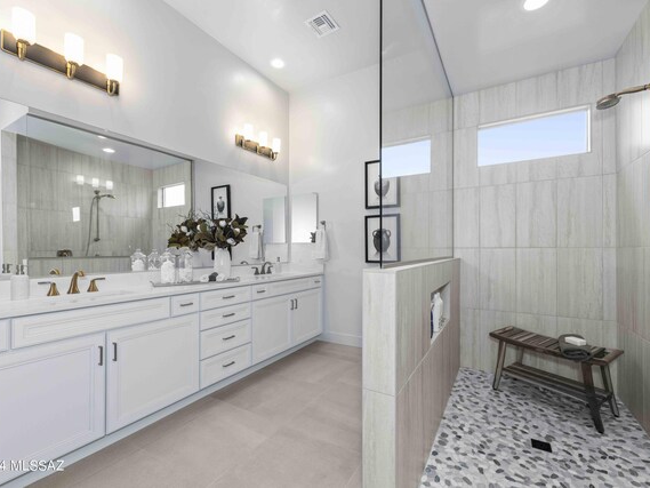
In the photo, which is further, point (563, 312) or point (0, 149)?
point (563, 312)

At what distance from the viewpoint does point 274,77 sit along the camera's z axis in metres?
3.60

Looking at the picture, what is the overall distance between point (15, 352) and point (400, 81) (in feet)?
7.43

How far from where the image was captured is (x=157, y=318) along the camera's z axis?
1940 millimetres

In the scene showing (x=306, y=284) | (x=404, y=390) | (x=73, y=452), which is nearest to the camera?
(x=404, y=390)

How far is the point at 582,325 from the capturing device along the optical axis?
237 centimetres

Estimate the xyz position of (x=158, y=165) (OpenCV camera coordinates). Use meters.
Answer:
(-1.41, -0.67, 2.54)

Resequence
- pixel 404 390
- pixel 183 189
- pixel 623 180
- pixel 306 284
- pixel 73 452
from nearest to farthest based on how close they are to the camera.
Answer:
pixel 404 390, pixel 73 452, pixel 623 180, pixel 183 189, pixel 306 284

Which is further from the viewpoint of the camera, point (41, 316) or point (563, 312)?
point (563, 312)

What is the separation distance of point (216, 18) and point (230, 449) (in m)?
3.39

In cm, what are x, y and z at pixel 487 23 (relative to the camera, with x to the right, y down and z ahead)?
(109, -148, 197)

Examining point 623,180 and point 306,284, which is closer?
point 623,180

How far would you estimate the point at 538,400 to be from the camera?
2.21m

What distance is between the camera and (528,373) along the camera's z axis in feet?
7.29

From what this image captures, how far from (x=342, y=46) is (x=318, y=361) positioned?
128 inches

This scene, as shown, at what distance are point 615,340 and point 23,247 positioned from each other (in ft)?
13.6

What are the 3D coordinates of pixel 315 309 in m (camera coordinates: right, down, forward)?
(-0.11, 0.78, 3.56)

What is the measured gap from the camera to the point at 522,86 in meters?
2.59

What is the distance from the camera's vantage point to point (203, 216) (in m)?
2.92

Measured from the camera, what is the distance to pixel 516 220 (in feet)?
8.51

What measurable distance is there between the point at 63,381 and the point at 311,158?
3.11 metres

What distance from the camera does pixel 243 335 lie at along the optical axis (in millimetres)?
2583

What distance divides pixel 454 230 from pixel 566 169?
984mm
